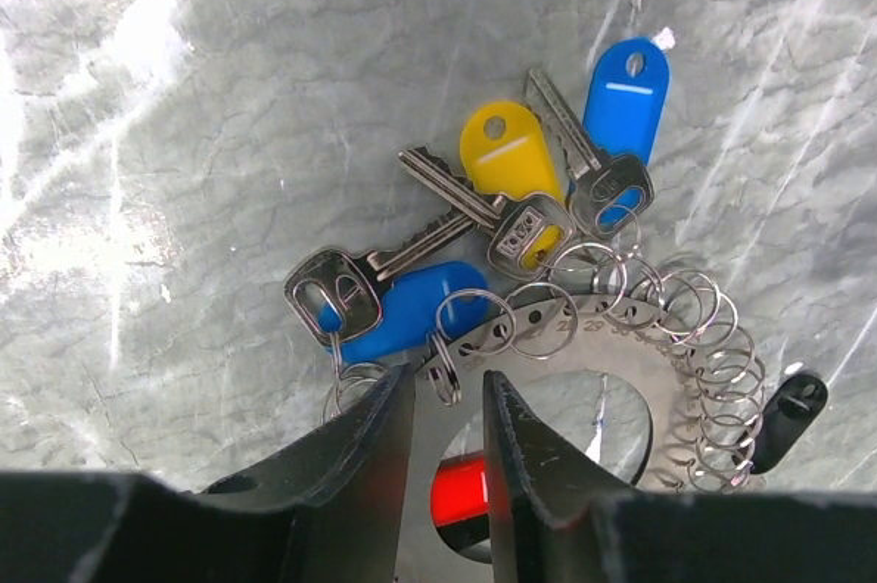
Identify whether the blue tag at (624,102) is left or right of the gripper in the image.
right
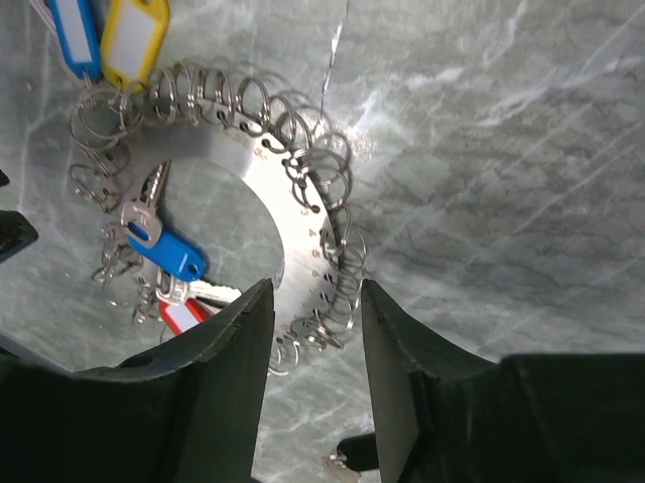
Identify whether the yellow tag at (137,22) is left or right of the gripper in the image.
left
